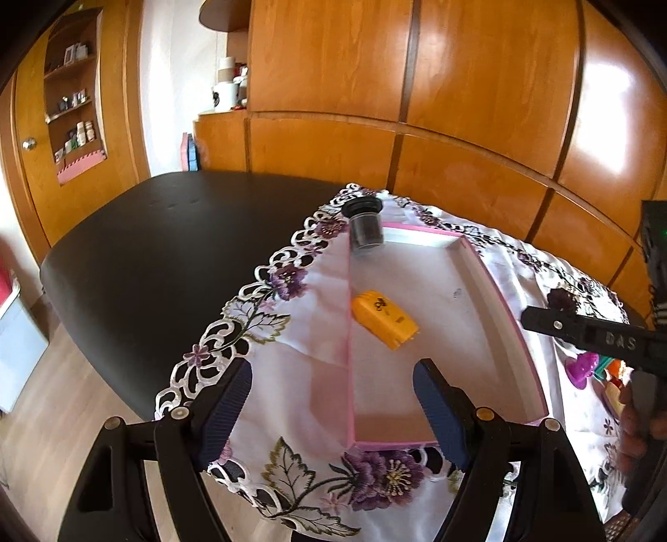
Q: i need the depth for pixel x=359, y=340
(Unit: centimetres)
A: 24.3 centimeters, roughly.
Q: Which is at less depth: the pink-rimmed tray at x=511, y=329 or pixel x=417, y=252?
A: The pink-rimmed tray at x=511, y=329 is the nearer one.
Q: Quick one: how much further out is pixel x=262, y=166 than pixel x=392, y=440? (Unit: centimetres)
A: About 44.5 centimeters.
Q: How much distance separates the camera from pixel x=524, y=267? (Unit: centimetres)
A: I'd say 38.2 centimeters.
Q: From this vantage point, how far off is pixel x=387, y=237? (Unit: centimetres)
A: About 37.4 centimeters from the camera.
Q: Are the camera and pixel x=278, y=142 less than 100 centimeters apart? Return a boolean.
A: True
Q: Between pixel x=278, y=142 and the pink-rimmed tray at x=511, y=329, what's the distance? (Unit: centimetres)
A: Looks like 62.8 centimeters.
